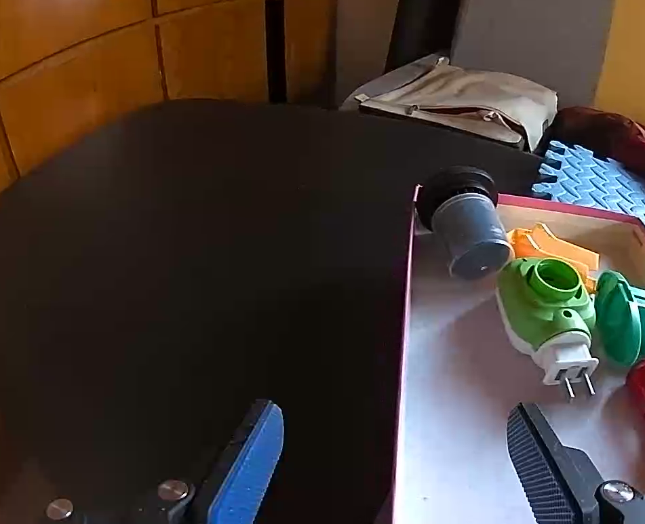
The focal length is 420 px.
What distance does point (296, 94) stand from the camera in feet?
3.983

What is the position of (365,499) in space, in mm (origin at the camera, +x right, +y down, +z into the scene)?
(16, 105, 162)

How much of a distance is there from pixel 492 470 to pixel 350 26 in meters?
1.438

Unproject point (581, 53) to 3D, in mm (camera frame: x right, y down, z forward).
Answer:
(565, -500, 732)

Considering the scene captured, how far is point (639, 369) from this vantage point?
0.165 m

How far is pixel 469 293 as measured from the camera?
0.239 meters

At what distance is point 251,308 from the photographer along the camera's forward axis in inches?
10.53

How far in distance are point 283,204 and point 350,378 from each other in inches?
7.66

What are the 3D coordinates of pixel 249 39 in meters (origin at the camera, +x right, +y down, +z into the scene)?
(-0.213, -0.585, 0.978)

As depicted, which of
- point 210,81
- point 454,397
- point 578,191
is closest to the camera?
point 454,397

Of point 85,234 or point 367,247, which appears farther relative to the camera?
point 85,234

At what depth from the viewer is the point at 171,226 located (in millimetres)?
360

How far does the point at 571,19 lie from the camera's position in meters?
0.716

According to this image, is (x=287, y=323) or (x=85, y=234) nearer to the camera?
(x=287, y=323)

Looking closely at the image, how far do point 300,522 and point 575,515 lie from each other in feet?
0.435

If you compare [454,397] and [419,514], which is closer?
[419,514]

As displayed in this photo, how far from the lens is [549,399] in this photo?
0.178 m

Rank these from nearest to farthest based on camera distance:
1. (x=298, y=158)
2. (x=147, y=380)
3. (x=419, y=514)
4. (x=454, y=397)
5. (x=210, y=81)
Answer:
(x=419, y=514) < (x=454, y=397) < (x=147, y=380) < (x=298, y=158) < (x=210, y=81)

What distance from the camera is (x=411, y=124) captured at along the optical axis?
0.513 m

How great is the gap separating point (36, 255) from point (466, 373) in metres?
0.406

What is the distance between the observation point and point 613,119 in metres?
0.520

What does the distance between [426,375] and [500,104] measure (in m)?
0.506
